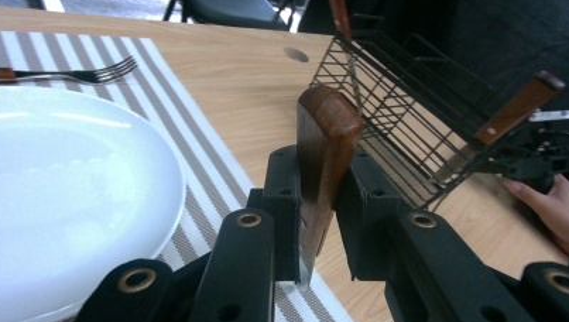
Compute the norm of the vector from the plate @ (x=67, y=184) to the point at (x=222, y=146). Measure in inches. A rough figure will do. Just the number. 5
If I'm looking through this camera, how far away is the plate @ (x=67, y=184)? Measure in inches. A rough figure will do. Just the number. 9
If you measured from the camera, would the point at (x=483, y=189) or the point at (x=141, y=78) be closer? point at (x=141, y=78)
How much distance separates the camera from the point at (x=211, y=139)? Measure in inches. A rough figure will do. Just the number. 13
